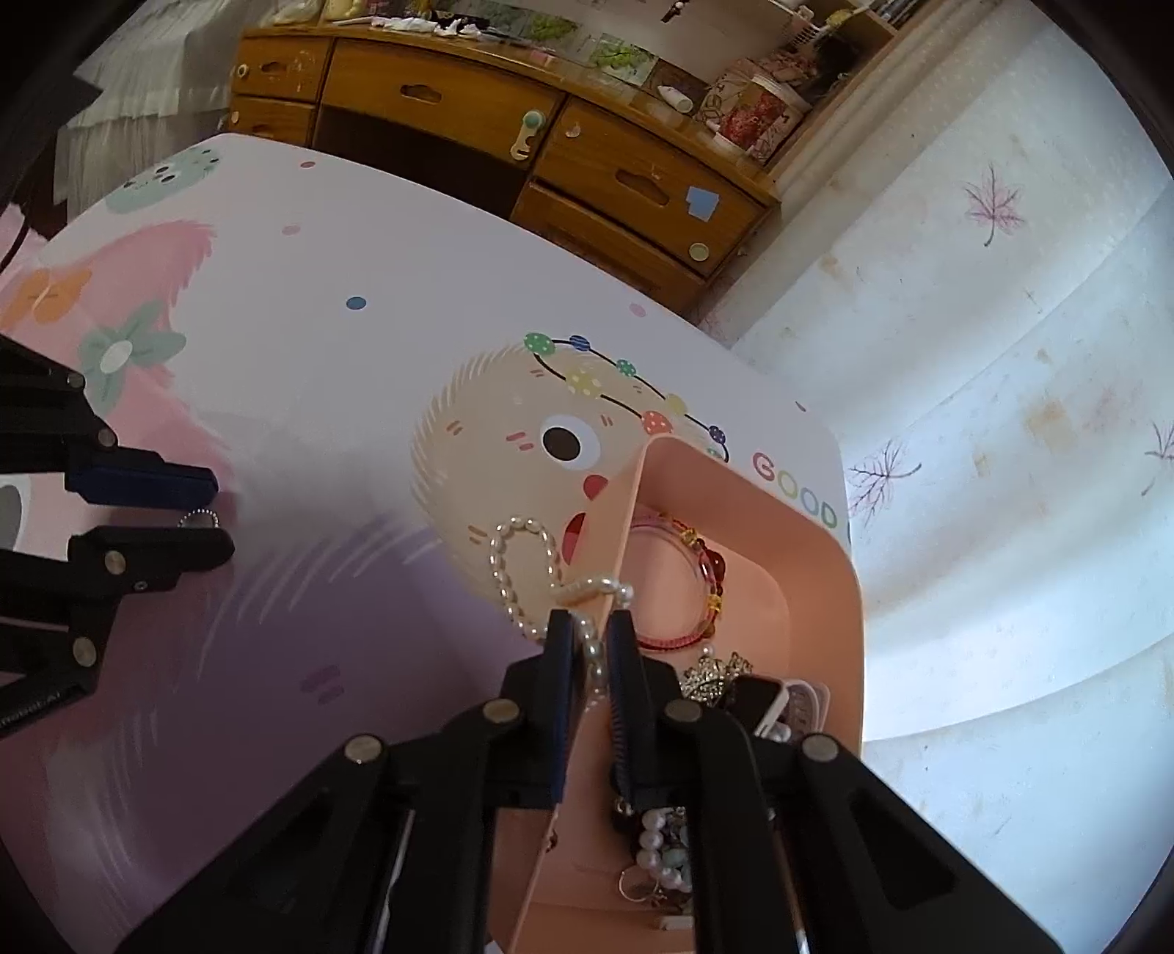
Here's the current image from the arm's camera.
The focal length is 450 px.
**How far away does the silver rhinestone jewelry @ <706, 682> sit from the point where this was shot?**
Around 5.8 in.

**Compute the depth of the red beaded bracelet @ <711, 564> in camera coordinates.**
About 7.7 in from the camera.

